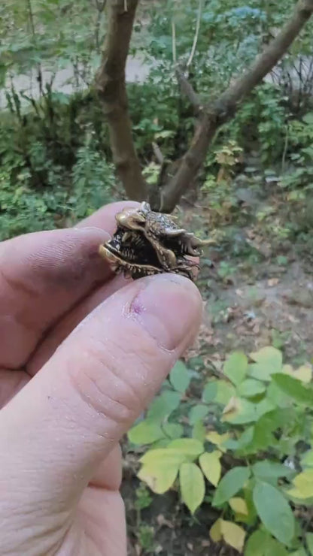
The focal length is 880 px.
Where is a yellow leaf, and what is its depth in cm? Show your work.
Location: (159, 475)
Endpoints: (139, 478), (177, 474)
Size in pixels = √((177 − 139)² + (478 − 474)²) = 38 px
Real size ≈ 4.9 cm
Distance = focal length × real size / size in pixels = 880 × 4.9 / 38 = 113.5 cm
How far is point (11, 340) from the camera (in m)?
1.146
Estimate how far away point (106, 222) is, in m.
1.152
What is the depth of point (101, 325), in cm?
88.0
